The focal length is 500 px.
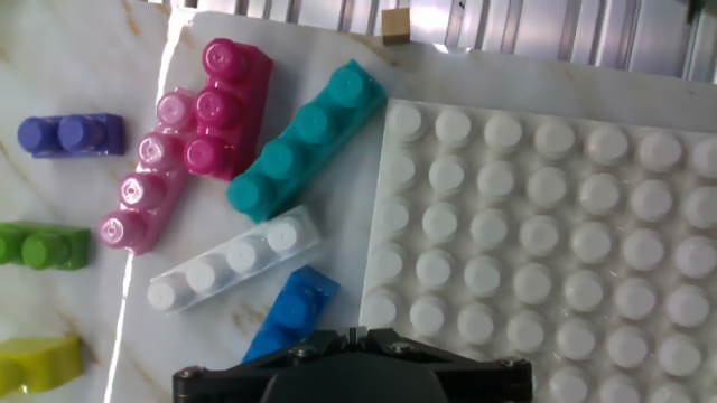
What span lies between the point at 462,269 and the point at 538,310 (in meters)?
0.055

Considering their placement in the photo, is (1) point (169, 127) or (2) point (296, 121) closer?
(2) point (296, 121)

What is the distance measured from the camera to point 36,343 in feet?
1.289

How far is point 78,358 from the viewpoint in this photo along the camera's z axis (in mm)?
402

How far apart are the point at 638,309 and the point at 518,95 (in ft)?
0.528

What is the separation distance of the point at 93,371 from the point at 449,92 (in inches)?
13.81

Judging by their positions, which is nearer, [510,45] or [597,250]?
[597,250]

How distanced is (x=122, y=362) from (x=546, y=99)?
14.85 inches

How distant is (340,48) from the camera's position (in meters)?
0.373

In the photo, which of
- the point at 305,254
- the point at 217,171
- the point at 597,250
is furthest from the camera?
the point at 305,254

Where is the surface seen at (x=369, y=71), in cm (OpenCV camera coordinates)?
(0.5, -9.2, 37.1)

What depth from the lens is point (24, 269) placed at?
40.6 centimetres

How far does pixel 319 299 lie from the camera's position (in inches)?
13.42

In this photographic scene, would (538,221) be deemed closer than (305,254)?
Yes

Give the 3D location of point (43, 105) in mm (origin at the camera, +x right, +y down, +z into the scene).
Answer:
(-251, -72, 400)

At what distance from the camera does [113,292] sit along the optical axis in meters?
0.398

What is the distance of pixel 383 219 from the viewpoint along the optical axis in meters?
0.332

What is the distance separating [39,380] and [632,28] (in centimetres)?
49.1

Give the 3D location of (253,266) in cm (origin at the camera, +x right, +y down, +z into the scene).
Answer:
(-7.4, 4.8, 34.8)

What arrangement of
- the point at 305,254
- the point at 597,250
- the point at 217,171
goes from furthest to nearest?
the point at 305,254, the point at 217,171, the point at 597,250

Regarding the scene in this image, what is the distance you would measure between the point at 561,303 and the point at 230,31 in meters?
0.304

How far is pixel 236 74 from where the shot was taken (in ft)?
1.088

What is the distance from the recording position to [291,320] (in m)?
0.325
